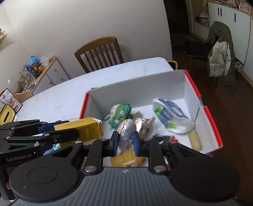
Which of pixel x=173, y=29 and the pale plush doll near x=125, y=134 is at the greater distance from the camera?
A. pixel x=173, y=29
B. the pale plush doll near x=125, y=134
A.
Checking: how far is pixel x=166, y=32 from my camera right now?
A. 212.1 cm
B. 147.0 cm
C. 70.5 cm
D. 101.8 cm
D.
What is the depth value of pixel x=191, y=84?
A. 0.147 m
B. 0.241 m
B.
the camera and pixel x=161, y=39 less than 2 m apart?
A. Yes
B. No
A.
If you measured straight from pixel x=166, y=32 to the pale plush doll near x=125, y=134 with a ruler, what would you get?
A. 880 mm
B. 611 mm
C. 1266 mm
C.
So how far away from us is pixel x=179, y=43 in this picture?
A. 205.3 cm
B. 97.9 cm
A.
